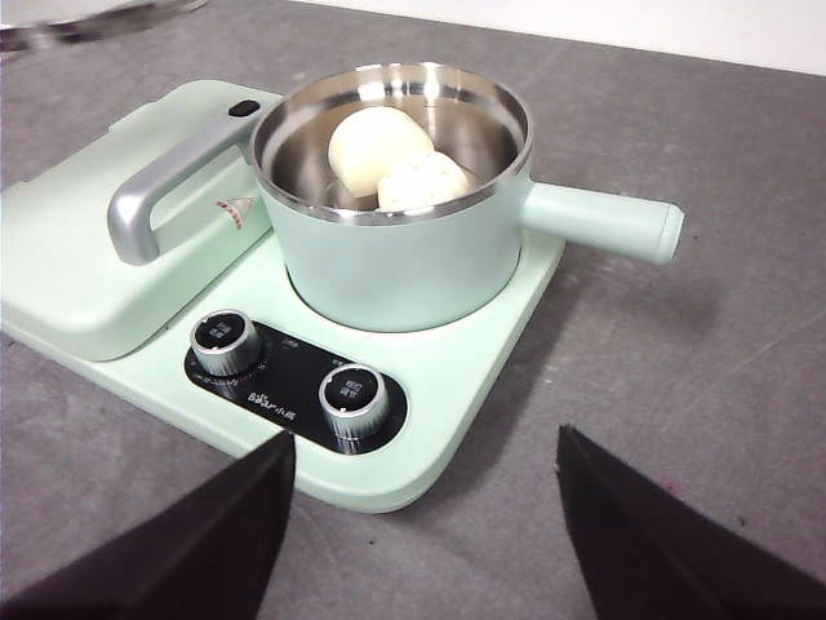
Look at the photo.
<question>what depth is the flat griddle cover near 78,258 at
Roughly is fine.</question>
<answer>Somewhere near 14 inches.</answer>
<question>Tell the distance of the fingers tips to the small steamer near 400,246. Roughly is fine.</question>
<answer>About 7 inches from the small steamer near 400,246.</answer>
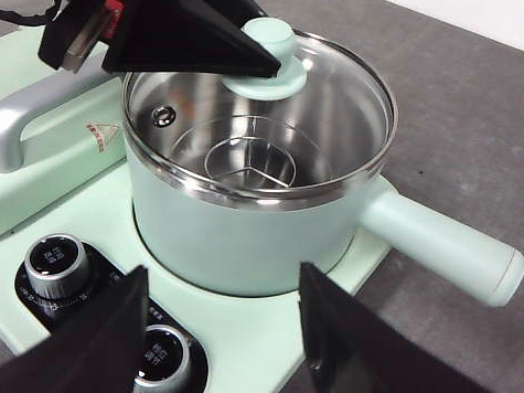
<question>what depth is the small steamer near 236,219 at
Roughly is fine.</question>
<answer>Somewhere near 10 inches.</answer>
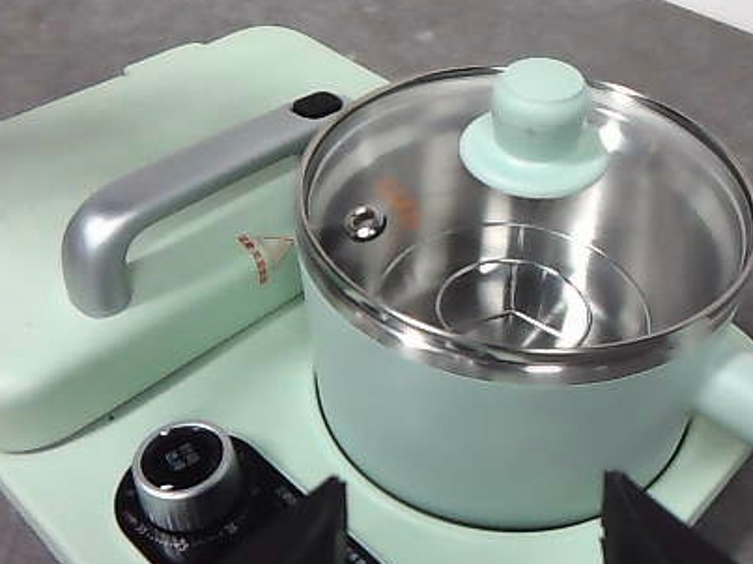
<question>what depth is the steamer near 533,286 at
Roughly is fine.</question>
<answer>Somewhere near 12 inches.</answer>
